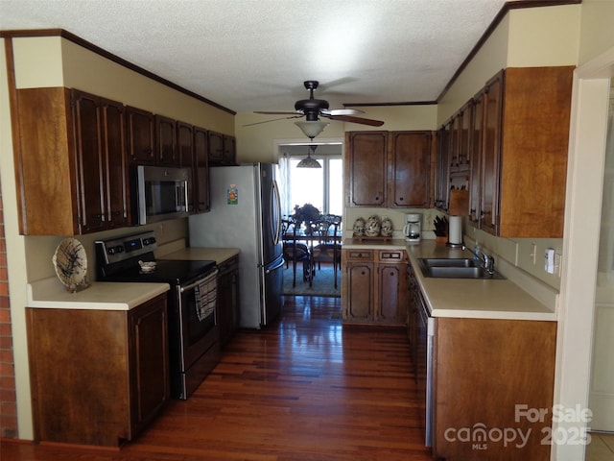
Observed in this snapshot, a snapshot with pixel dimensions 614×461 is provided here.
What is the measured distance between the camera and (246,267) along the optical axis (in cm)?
456

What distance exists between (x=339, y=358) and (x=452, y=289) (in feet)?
4.94

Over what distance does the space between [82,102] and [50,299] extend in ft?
3.83

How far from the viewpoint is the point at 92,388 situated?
2.57 meters

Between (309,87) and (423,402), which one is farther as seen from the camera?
(309,87)

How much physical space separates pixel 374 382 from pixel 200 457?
4.77 ft

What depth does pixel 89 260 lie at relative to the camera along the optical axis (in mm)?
3029

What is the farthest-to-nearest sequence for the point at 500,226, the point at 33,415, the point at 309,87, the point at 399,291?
the point at 399,291 > the point at 309,87 > the point at 33,415 > the point at 500,226

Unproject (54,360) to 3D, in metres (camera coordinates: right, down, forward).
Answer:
(-1.48, 0.76, 2.58)

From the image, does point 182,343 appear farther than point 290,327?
No

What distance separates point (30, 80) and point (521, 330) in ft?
9.83

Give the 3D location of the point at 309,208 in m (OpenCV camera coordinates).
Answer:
(0.04, -0.36, 7.37)

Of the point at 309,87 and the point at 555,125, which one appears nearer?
the point at 555,125

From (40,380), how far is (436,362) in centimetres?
229

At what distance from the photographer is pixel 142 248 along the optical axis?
3.55m

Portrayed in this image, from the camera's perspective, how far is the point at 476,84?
2.86 meters

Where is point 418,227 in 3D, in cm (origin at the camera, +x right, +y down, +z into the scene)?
(123, -4, 484)

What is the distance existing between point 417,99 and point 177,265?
293 cm

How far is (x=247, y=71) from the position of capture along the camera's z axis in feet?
11.1

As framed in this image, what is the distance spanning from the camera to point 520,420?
233cm

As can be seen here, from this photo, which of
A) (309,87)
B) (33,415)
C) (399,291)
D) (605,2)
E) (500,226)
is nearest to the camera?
(605,2)

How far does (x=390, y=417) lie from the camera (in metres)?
2.92

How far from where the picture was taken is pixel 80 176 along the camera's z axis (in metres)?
2.55
